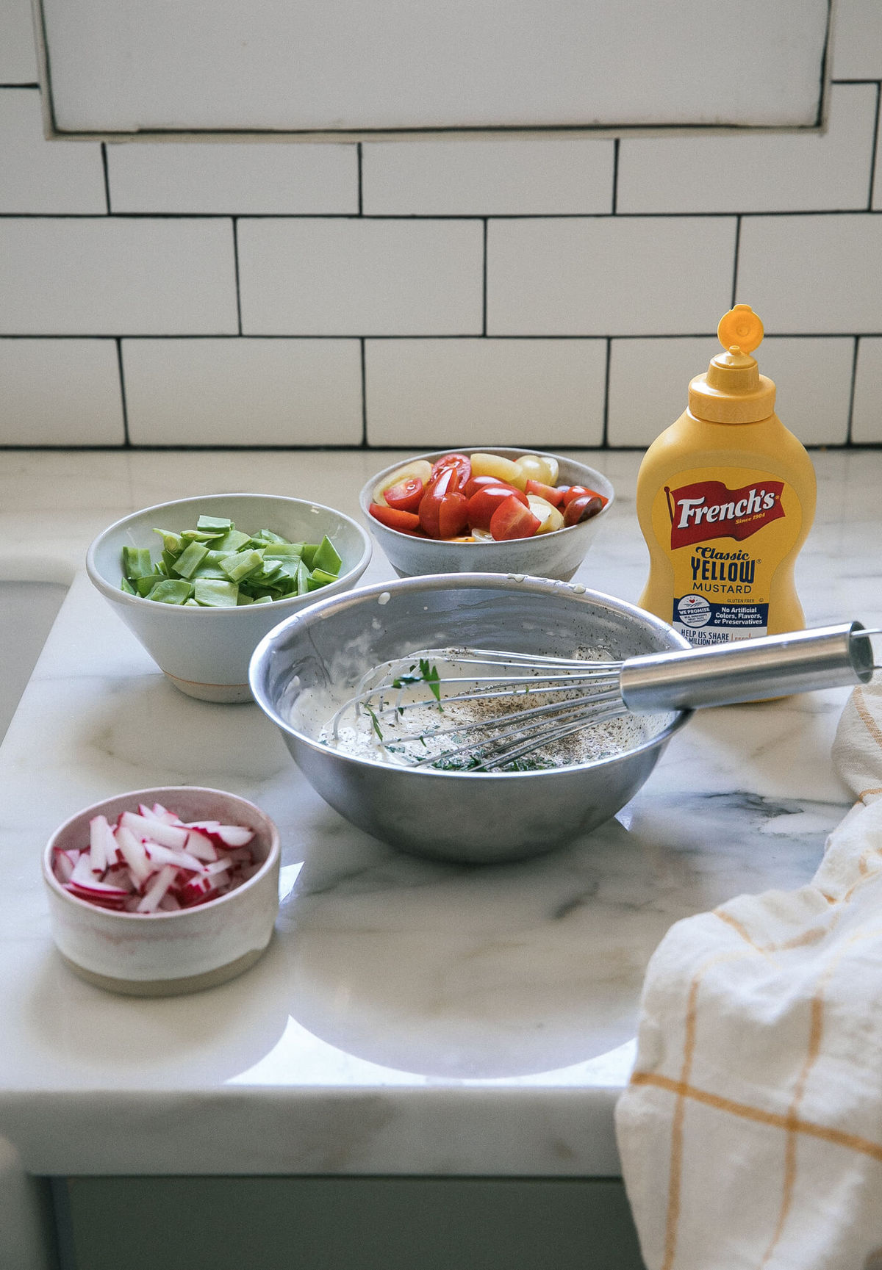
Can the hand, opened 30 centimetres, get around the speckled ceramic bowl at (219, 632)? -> yes
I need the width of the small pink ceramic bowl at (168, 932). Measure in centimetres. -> My estimate is 9.7 centimetres.
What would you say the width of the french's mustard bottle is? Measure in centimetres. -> Looks like 8.8 centimetres.
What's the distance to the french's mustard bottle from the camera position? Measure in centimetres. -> I'd estimate 95.0 centimetres.
